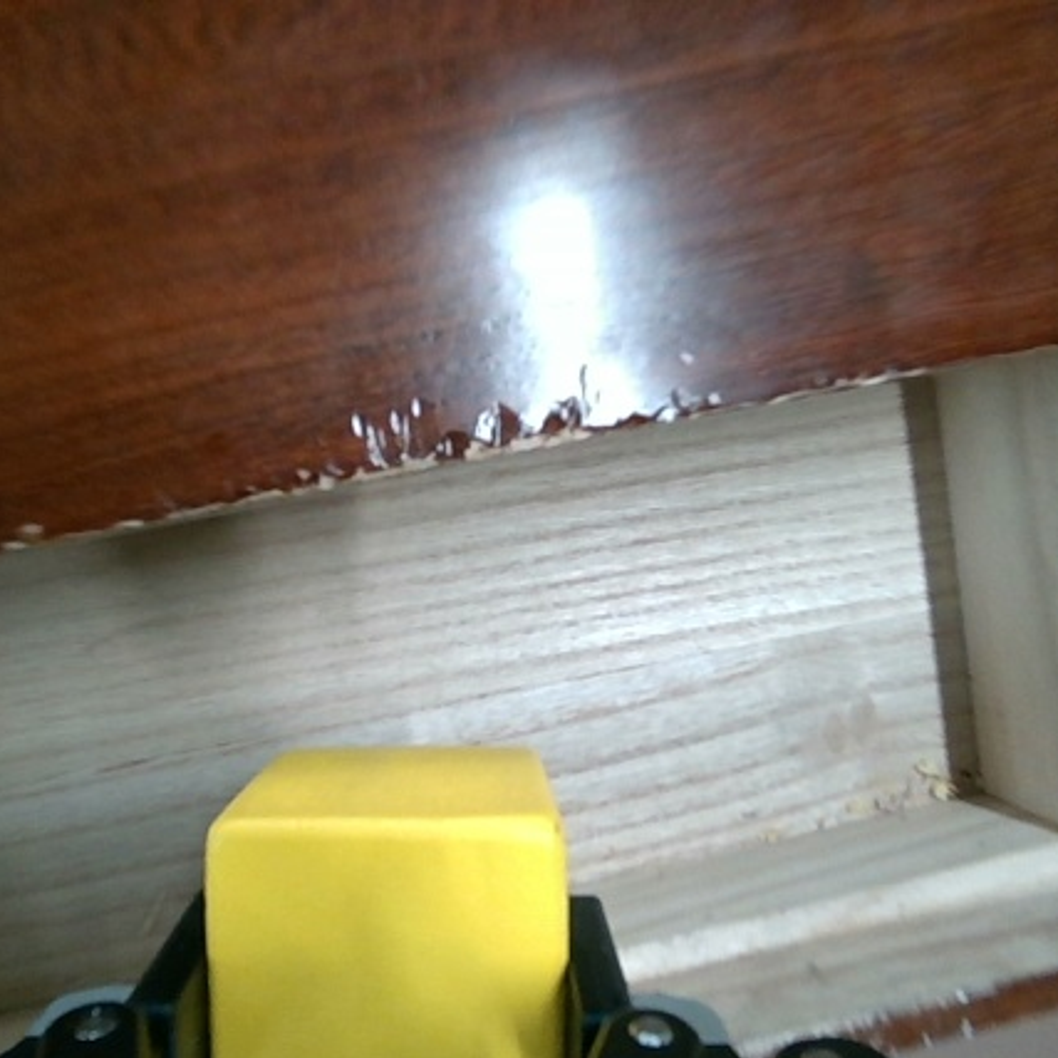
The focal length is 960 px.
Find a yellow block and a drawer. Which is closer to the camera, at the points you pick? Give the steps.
Yellow block: at (390, 952), depth ≈ 13.2 cm
Drawer: at (415, 672), depth ≈ 24.9 cm
Compare the depths: 13.2 < 24.9
Closer: yellow block
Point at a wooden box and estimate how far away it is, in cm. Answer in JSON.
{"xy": [291, 224], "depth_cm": 15.4}
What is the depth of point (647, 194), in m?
0.16
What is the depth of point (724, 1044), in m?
0.12
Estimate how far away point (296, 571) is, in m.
0.24
